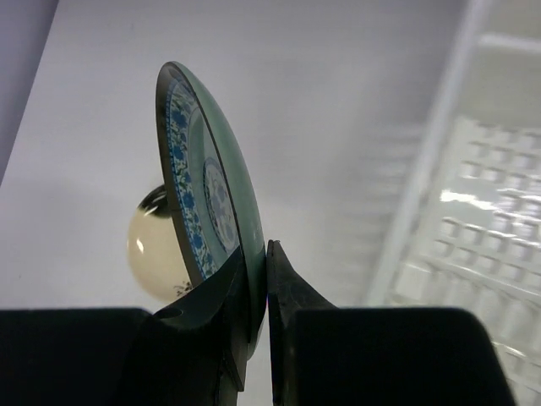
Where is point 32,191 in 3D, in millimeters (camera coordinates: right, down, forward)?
(-388, -22, 535)

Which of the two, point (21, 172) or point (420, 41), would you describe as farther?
point (21, 172)

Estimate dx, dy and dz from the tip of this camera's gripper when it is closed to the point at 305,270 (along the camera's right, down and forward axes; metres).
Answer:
(0.043, 0.054, 0.230)

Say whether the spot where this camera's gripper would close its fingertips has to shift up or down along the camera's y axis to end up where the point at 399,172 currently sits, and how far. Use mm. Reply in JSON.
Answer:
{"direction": "up", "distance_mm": 55}

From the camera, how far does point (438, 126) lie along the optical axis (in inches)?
14.13

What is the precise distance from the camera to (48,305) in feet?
1.600

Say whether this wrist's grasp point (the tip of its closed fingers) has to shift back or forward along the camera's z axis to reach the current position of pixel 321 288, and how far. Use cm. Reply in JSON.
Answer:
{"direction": "forward", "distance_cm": 22.1}

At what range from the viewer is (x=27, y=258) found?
517 millimetres

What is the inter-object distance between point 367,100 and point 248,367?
35.8 cm

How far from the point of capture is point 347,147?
38.6cm

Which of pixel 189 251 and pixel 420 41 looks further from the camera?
pixel 420 41

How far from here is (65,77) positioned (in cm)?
55.3

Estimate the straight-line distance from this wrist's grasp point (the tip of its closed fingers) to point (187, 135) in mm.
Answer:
85

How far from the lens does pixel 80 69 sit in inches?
21.44

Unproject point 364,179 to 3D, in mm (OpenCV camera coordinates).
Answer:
(104, -29, 374)

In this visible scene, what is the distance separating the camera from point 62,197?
1.681 ft

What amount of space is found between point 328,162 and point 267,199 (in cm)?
8.4

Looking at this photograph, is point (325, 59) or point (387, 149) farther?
point (325, 59)

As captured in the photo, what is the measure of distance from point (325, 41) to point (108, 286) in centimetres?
43.4

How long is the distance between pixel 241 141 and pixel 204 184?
23.9 cm

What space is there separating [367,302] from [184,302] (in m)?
0.306

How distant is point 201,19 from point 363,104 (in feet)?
0.910

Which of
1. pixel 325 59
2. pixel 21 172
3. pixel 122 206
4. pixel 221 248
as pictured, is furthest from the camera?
pixel 21 172

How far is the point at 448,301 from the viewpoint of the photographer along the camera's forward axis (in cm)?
32.6

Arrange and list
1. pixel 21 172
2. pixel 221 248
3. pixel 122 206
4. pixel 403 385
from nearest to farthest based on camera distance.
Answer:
1. pixel 403 385
2. pixel 221 248
3. pixel 122 206
4. pixel 21 172

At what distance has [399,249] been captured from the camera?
1.152 ft

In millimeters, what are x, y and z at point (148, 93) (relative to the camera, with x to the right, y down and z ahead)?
(-183, -165, 491)
